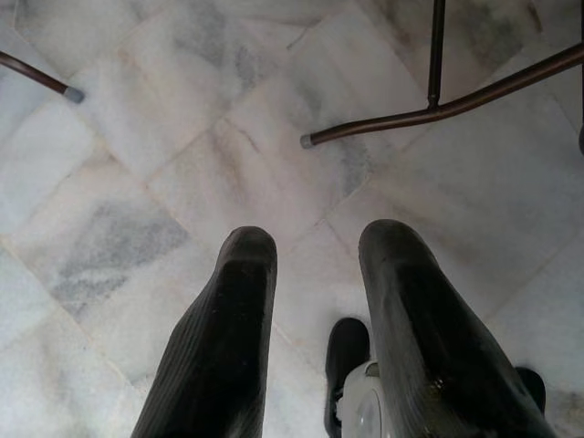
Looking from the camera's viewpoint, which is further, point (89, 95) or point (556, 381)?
point (89, 95)

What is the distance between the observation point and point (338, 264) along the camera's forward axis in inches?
25.80

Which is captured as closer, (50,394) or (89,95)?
(50,394)

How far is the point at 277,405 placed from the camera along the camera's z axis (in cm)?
61.5

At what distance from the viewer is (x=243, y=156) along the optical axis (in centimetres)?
69.3

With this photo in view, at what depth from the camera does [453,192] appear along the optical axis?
674 millimetres

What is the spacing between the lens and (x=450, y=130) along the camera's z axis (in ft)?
2.275

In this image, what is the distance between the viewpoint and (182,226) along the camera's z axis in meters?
0.670

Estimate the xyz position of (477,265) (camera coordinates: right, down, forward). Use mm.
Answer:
(321, 83, 651)

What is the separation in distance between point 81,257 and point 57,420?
270 millimetres

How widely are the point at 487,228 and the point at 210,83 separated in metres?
0.581

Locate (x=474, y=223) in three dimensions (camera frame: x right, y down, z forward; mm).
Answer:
(321, 10, 664)

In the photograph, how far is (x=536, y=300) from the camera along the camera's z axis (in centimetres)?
64.0

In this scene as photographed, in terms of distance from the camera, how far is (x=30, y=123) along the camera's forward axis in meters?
0.716

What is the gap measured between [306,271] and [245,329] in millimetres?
598

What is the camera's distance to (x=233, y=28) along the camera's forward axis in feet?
2.440

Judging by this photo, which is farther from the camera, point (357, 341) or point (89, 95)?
point (89, 95)

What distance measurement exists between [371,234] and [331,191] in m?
0.584

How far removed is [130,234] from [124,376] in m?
0.241

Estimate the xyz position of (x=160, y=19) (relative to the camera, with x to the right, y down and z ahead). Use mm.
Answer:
(-270, -400, 752)

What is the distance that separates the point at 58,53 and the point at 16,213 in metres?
0.329
